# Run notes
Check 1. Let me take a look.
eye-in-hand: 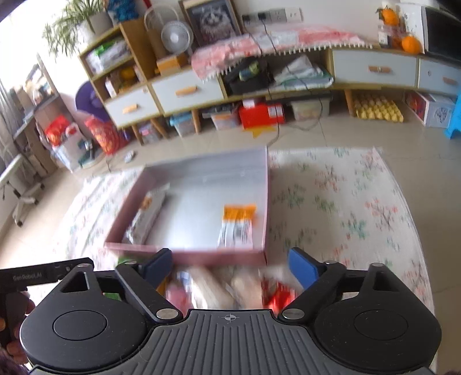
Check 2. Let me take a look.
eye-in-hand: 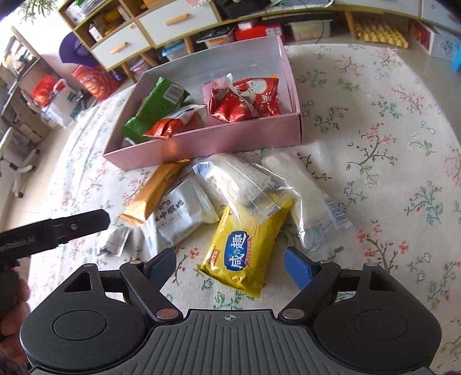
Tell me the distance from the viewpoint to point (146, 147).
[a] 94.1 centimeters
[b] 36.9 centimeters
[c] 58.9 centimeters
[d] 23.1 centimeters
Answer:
d
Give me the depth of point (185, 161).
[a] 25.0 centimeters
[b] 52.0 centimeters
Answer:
a
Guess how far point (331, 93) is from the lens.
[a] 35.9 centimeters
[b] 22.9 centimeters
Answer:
b
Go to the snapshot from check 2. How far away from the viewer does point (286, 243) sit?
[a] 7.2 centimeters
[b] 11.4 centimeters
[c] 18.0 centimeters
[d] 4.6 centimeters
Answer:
c
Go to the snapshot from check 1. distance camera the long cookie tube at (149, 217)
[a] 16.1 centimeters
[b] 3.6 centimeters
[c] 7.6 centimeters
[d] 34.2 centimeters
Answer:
d
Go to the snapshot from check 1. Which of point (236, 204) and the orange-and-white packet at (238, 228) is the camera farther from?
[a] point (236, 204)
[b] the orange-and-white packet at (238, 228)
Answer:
a
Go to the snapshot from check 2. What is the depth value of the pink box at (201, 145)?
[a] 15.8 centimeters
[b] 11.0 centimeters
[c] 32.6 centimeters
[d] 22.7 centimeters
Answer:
d
